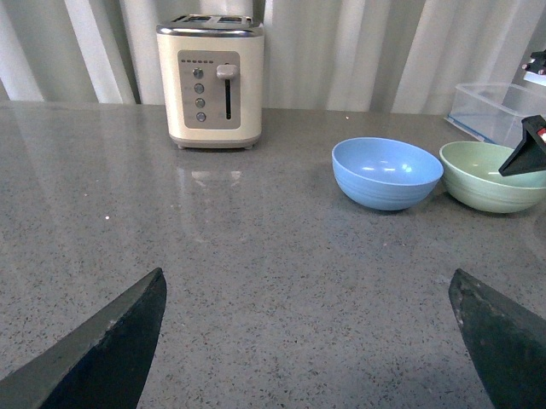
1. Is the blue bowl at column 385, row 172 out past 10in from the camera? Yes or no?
yes
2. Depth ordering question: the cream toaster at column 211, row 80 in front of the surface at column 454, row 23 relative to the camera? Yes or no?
yes
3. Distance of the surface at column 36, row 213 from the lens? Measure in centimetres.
39.0cm
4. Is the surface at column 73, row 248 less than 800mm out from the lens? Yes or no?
yes
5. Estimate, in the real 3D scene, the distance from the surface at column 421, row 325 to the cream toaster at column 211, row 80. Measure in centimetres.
40.2cm
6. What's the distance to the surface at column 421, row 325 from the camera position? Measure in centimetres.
28.1cm
